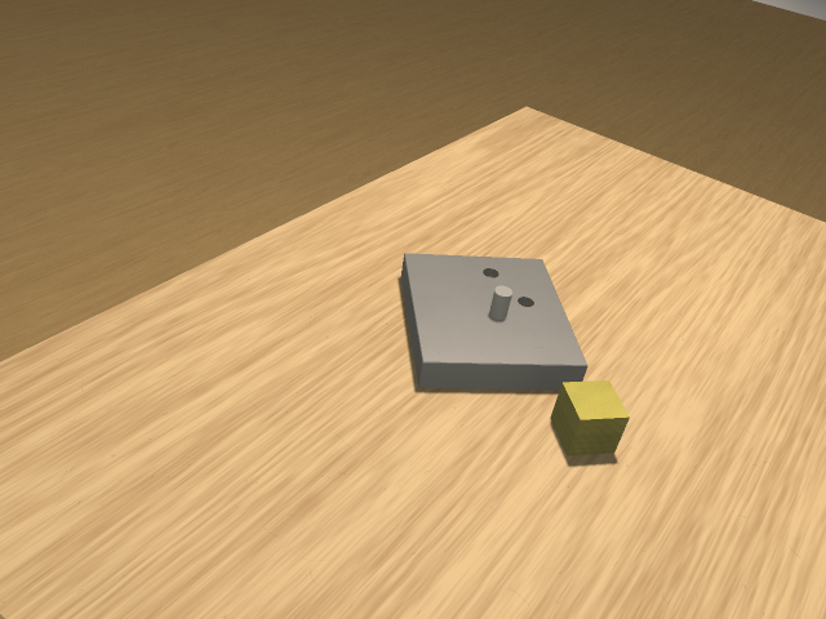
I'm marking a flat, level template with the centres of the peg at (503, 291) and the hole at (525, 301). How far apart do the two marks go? 1.1in
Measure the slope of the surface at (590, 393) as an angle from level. 0 deg
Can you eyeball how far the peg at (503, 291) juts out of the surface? 0.8in
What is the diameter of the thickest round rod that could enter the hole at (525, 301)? 0.5in
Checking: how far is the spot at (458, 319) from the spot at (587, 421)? 4.5in
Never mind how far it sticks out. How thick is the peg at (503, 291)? 0.5in
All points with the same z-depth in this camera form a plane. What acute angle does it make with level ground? 53 deg
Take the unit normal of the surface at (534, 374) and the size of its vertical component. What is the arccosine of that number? 90 deg
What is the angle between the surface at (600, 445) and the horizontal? 90 deg
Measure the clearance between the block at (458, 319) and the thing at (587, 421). 0.9in
